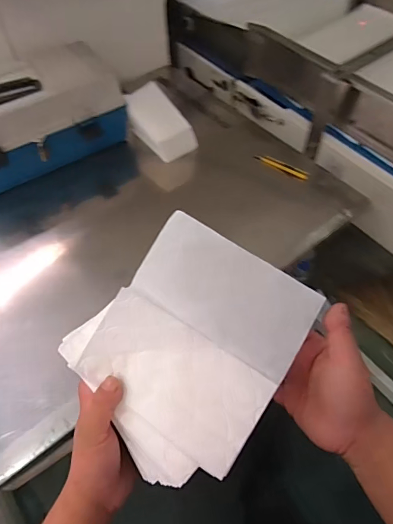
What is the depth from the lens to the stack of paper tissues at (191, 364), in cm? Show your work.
Edge pixels: (273, 265), (144, 480)
Real size parallel to the image plane ≈ 21.5 cm
Apparent size = sqrt((273 - 144)^2 + (480 - 265)^2) = 251 px
Focal length ≈ 380 px
Distance = focal length * real size / apparent size = 380 * 21.5 / 251 = 32.5 cm
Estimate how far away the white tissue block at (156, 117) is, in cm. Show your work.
Edge pixels: (132, 92), (184, 155)
Real size parallel to the image plane ≈ 18.9 cm
Apparent size = sqrt((184 - 132)^2 + (155 - 92)^2) = 82 px
Distance = focal length * real size / apparent size = 380 * 18.9 / 82 = 87.6 cm
